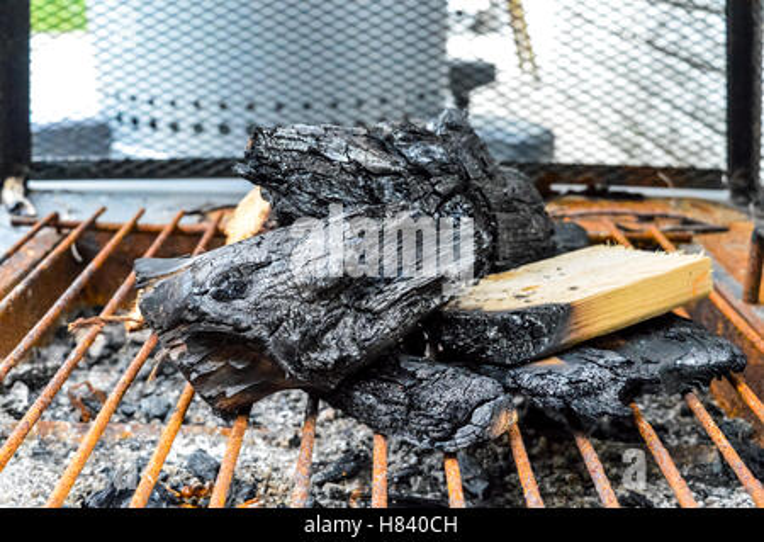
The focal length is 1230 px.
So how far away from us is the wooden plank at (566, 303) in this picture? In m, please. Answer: 0.920 m
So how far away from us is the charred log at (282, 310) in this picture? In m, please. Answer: 0.852 m
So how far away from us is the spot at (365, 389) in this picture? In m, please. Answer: 0.903 m
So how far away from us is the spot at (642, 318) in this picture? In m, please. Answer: 0.963 m
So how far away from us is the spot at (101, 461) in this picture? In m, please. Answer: 0.992 m
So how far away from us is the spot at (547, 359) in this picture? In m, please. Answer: 0.918 m
